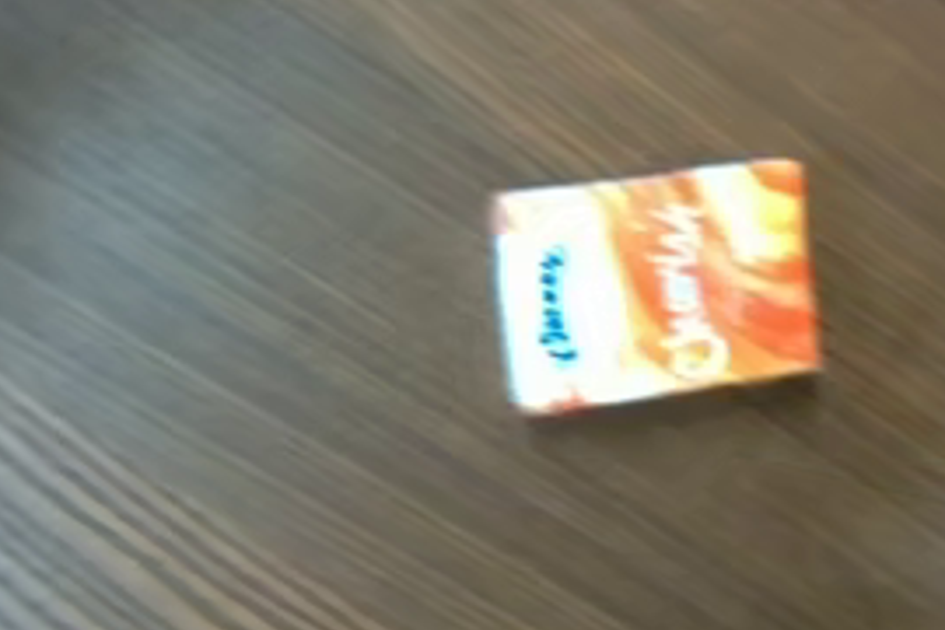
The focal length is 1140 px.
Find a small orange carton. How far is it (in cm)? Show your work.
Location: (652, 271)
Opposite edges: (502, 306), (811, 266)
Size in the image = √((811 − 502)² + (306 − 266)²) = 312 px
Physical size ≈ 7.3 cm
Distance = focal length × physical size ÷ size in the image = 1140 × 7.3 ÷ 312 = 26.7 cm
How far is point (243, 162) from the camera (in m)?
0.284
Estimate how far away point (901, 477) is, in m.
0.299
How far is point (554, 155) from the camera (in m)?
0.290
